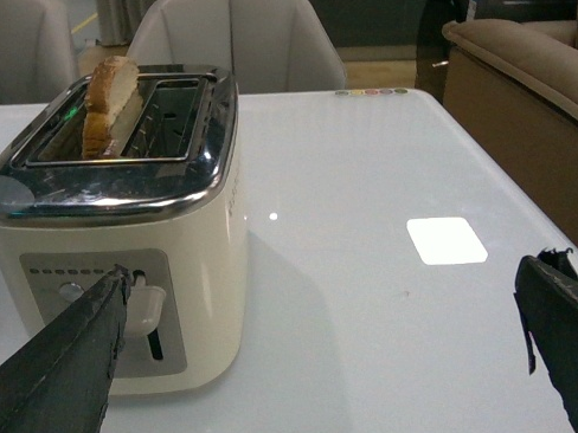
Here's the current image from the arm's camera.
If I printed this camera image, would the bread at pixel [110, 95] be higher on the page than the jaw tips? yes
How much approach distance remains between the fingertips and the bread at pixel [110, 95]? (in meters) 0.23 meters
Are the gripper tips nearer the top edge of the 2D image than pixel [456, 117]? no
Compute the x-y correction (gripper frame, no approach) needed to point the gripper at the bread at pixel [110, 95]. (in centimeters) 12 centimeters left / 5 centimeters down
